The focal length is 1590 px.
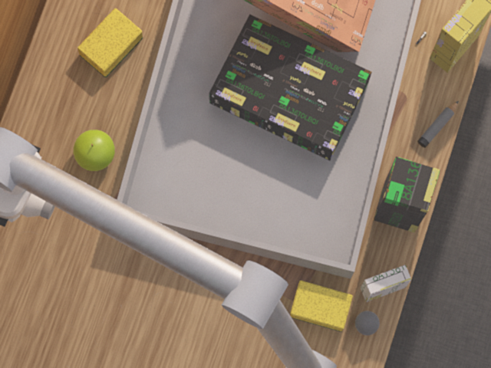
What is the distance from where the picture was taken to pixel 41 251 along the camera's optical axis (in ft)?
8.65

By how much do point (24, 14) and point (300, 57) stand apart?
0.48m

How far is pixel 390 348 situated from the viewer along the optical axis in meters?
3.27

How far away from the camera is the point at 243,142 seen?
2674 mm

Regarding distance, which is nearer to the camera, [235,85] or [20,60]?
[235,85]

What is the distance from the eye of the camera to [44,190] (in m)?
2.09

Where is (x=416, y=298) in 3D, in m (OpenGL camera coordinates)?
(0.353, -0.237, -3.290)

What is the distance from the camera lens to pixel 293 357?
226.9 centimetres

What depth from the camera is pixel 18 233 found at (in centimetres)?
264.1

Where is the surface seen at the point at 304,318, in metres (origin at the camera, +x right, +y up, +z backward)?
(0.095, -0.218, -2.580)

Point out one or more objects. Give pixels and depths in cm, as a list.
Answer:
- sponge [321,306]: 258.2 cm
- ball [367,323]: 257.5 cm

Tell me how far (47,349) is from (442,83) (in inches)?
31.38

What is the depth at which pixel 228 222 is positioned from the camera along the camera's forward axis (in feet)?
8.68

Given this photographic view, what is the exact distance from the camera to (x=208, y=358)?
2601 mm

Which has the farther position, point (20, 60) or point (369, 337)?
point (20, 60)

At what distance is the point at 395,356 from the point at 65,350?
2.951 ft

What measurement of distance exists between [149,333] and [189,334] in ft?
0.22
